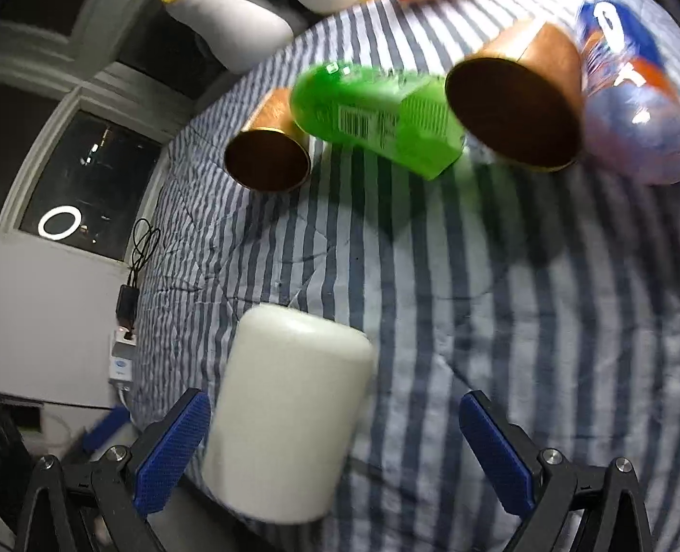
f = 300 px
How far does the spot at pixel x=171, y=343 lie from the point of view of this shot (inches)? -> approximately 12.9 in
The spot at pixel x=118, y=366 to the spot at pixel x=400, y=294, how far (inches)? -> approximately 21.9 in
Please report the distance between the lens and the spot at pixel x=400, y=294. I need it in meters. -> approximately 0.163 m
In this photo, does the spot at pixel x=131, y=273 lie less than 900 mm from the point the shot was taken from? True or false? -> true
